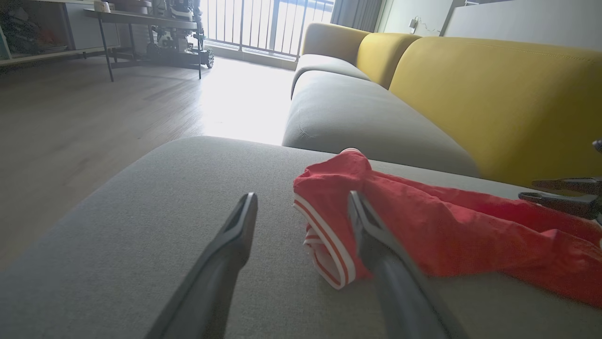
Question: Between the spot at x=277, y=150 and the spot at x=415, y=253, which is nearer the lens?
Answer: Should be the spot at x=415, y=253.

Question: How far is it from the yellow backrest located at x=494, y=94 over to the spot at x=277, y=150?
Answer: roughly 73.3 cm

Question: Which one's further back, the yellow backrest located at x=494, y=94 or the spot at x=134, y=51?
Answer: The spot at x=134, y=51, it's more distant.

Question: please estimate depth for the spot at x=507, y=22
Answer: I'd say 106.1 cm.

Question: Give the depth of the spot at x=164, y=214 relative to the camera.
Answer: 24.8 cm from the camera.

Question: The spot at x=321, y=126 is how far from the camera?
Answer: It's roughly 63.7 cm from the lens.

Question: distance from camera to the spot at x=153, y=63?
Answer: Around 238.5 cm.

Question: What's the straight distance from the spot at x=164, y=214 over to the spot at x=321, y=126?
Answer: Looks like 47.6 cm.

